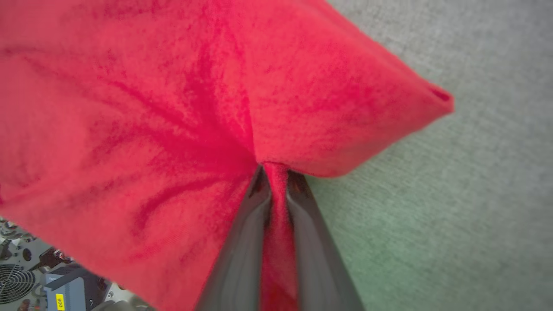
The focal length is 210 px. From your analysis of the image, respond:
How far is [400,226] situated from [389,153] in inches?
1.23

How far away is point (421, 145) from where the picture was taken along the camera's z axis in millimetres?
82

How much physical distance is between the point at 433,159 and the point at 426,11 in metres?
0.057

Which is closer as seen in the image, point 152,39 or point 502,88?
point 502,88

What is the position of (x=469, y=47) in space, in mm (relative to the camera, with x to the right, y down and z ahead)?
(74, -41, 77)

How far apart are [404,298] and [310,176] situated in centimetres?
6.8

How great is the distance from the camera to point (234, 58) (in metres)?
0.093

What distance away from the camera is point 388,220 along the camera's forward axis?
8.7cm

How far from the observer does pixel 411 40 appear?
0.262ft

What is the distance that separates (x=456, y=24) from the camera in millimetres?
77

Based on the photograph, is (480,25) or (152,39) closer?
(480,25)

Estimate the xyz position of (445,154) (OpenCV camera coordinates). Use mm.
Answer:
(67, 0, 81)

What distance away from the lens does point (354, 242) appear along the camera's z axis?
0.297 ft

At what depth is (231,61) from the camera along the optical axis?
0.306 feet

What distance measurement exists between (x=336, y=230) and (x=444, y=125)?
0.197ft

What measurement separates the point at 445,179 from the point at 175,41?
13.1cm

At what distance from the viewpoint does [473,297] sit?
0.085 metres

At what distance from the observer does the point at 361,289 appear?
0.092 m

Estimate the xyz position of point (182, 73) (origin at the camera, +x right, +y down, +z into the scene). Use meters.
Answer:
(-0.043, -0.037, 0.098)

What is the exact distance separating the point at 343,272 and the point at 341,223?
0.123 feet
